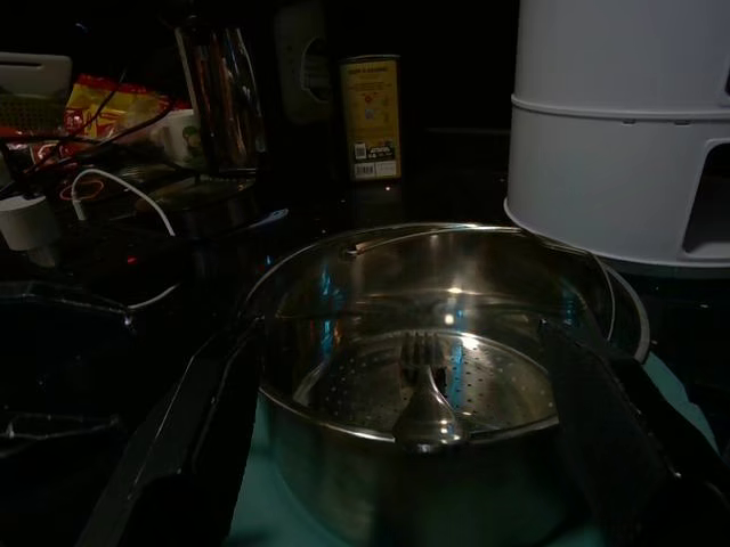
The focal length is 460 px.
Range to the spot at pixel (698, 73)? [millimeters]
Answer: 274 mm.
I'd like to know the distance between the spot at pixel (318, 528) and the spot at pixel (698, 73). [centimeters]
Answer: 31.7 cm.
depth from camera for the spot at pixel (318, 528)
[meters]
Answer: 0.150 m.
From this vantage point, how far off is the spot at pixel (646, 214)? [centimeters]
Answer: 31.6 cm.
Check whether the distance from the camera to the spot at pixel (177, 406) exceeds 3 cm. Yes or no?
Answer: Yes.
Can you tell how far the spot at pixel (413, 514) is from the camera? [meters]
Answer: 0.129 m.
